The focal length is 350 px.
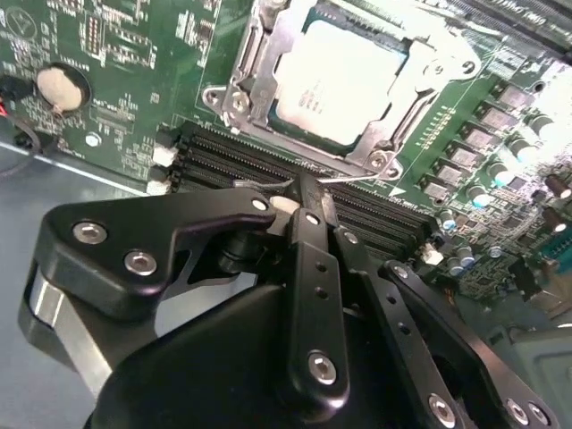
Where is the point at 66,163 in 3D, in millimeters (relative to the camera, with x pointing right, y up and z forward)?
(-118, 27, 189)

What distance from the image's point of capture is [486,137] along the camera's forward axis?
0.513 ft

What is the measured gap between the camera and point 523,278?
0.667ft

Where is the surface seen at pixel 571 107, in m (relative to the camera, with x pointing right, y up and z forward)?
(0.125, 0.046, 0.152)

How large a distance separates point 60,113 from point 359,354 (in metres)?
0.173

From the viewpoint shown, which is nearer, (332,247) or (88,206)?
(88,206)

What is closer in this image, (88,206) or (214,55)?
(88,206)

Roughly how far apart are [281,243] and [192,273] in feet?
0.094

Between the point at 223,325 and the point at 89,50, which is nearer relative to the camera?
the point at 223,325

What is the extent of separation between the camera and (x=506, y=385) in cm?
8.4

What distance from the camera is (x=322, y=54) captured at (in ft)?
0.459

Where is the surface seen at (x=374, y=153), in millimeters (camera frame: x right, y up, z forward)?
(42, 28, 167)

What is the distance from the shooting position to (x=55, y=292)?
68 millimetres

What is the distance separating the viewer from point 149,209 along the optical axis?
0.276ft

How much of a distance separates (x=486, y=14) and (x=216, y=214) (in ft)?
0.415

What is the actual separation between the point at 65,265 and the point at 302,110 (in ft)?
0.381

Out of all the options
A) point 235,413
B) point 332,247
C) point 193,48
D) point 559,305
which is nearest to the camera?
point 235,413

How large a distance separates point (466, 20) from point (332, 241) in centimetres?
10.0

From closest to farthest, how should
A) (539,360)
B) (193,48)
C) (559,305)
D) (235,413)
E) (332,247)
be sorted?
(235,413), (332,247), (193,48), (539,360), (559,305)

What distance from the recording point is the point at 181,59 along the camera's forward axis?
0.154 m

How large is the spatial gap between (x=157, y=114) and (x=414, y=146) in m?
0.125

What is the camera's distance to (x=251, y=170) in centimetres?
18.4

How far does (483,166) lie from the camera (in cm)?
17.4
